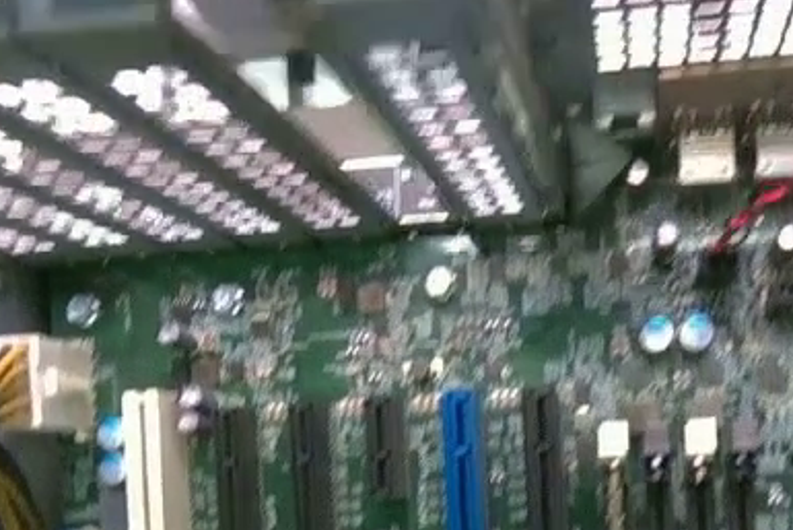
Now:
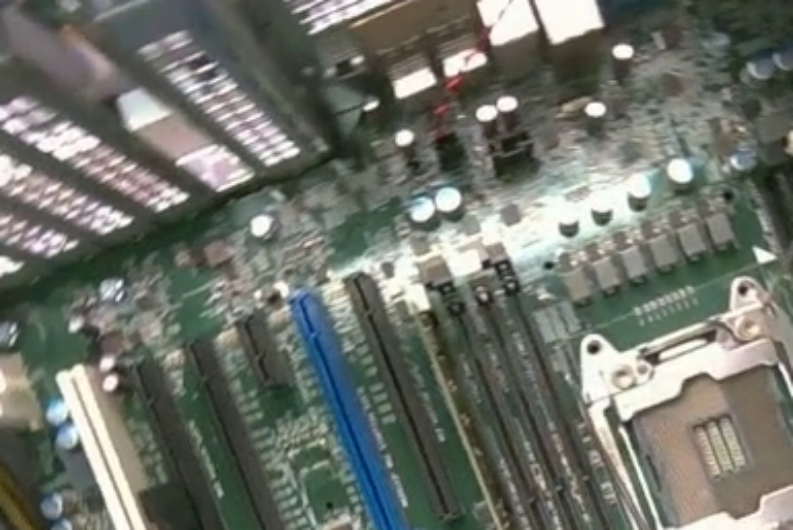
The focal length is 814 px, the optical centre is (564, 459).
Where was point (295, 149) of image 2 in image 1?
[518, 204]
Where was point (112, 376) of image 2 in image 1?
[191, 415]
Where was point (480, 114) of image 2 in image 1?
[782, 237]
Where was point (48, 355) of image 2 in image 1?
[126, 353]
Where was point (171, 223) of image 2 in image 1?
[328, 241]
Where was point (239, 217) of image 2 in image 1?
[414, 259]
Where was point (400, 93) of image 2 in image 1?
[686, 177]
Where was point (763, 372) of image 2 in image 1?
out of view
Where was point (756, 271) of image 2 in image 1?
out of view
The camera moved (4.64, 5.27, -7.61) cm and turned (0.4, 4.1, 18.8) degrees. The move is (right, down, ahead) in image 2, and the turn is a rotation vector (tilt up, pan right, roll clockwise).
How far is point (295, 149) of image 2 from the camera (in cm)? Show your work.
In image 1: (518, 204)
Lens distortion: small
Without the rotation = (518, 204) rotated by (-0.4, -4.1, -18.8) degrees = (381, 246)
Disparity in y = 246 − 149 = 97 px
Pixels from centre = 246 − 459 = -213 px
Depth = (focal length × move down − pixels from centre × move ahead) / disparity = (814 × 5.27 − (-213) × (-7.61)) / 97 = (4289.78 − 1620.93) / 97 = 2668.85 / 97 = 27.5 cm
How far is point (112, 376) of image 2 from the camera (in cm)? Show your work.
In image 1: (191, 415)
Lens distortion: small
Without the rotation = (191, 415) rotated by (-0.4, -4.1, -18.8) degrees = (126, 556)
Disparity in y = 556 − 376 = 180 px
Pixels from centre = 556 − 459 = 97 px
Depth = (focal length × move down − pixels from centre × move ahead) / disparity = (814 × 5.27 − 97 × (-7.61)) / 180 = (4289.78 − (-738.17)) / 180 = 5027.95 / 180 = 27.9 cm
